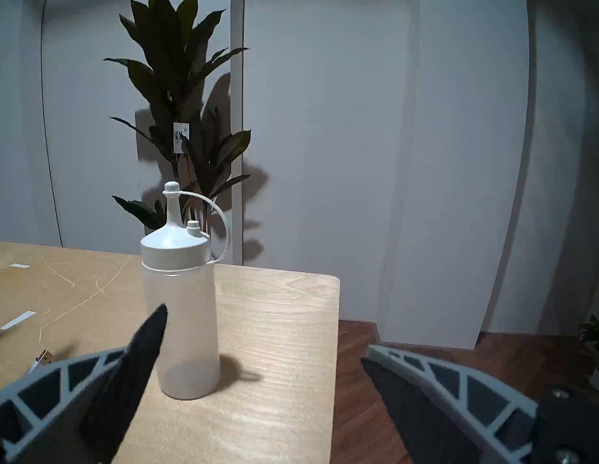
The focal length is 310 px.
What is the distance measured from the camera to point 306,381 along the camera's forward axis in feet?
0.81

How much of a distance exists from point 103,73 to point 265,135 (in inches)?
38.86

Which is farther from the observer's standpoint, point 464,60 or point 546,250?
point 546,250

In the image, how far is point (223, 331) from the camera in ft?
1.02

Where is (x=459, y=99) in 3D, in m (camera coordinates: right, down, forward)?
(0.677, -0.562, 1.310)

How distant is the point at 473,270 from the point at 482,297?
0.16m

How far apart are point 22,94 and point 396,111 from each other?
2060mm

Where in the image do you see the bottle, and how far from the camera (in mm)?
(181, 320), 196 mm

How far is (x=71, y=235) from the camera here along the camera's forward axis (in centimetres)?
183.1

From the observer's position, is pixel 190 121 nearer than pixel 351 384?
No

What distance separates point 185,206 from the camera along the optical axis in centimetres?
136.1

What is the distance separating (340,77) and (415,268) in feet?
3.22

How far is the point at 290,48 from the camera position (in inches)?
58.99

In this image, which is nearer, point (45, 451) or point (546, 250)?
point (45, 451)

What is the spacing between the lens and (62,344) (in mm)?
262

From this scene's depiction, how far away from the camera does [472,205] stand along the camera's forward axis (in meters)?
1.41

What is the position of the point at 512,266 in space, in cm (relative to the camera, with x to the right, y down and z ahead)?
(116.2, 17.3, 164.7)

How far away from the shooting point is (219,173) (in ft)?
4.69
